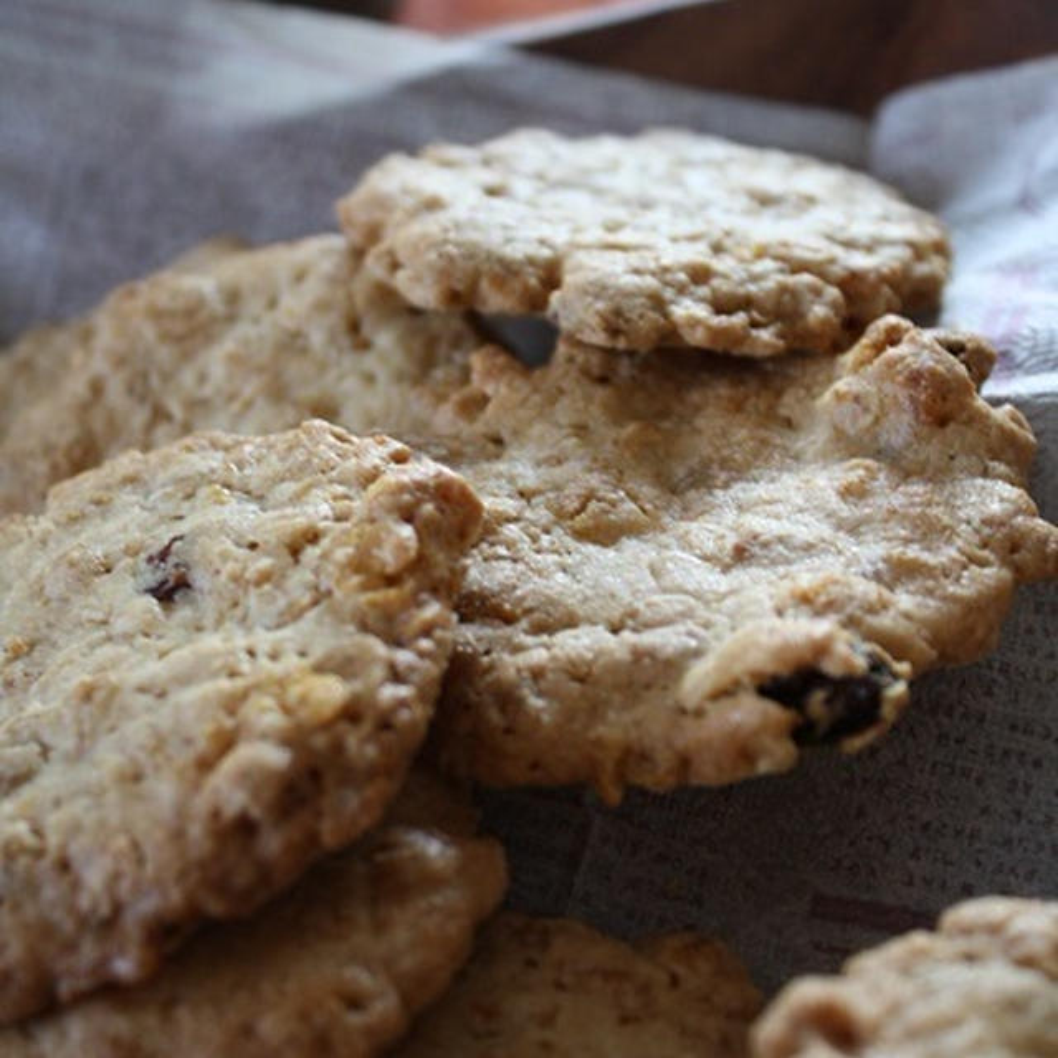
> What does the cookie at (647, 238) measure lengthwise? Measure in cm. Number only.
6.8
> Depth estimate for the cookie at (647, 238), please. Measure in cm. Number only.
24.8
